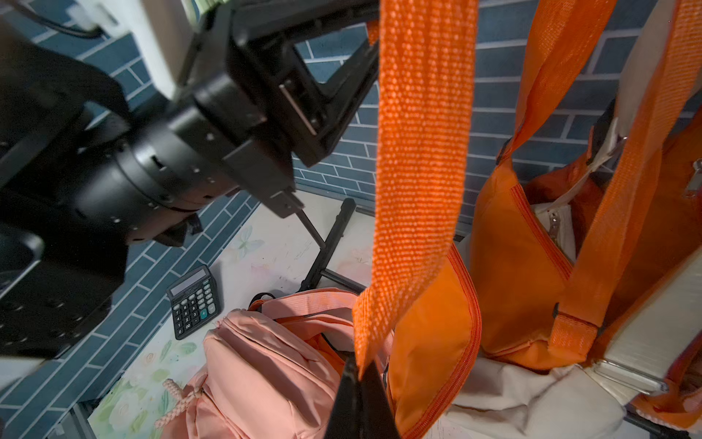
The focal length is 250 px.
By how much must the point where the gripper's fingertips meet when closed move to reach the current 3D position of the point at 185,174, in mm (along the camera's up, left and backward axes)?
(75, 83, -24)

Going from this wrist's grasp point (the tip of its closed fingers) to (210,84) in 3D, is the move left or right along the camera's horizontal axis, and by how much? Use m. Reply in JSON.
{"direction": "left", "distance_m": 0.054}

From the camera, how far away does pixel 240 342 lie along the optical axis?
1.301 feet

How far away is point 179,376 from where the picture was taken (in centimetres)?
54.5

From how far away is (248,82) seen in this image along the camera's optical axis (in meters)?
0.098

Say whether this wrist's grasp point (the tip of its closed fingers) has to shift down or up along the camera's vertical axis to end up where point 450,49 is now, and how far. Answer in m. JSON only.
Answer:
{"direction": "up", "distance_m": 0.093}

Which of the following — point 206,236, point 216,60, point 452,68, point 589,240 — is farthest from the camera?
point 206,236

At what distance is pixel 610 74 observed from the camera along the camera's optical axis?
280mm

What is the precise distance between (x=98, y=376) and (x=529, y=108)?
97.5cm

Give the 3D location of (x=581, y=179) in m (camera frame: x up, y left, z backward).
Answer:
(0.050, -0.250, -0.272)

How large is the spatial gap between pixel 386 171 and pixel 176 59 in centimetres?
9.6

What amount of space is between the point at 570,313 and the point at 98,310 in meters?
0.318

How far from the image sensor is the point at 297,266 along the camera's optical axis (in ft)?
2.056

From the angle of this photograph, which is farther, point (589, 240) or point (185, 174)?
point (589, 240)

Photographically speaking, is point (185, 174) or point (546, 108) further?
point (546, 108)

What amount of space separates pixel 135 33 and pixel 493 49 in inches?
14.47

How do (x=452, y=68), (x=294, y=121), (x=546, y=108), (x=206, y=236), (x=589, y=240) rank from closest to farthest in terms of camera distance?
1. (x=452, y=68)
2. (x=294, y=121)
3. (x=589, y=240)
4. (x=546, y=108)
5. (x=206, y=236)

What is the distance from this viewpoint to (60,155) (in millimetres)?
111

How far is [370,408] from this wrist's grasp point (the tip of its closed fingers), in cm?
2.7

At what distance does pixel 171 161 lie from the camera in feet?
0.380

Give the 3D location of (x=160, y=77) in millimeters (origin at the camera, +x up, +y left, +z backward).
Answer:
(53, 73, -93)

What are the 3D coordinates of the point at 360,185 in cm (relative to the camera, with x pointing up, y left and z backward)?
(10.5, -1.7, -66.6)

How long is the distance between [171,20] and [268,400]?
38.0 cm

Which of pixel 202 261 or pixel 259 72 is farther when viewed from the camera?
pixel 202 261

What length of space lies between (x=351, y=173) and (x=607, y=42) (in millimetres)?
476

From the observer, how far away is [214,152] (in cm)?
10.2

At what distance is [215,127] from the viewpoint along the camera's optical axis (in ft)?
0.316
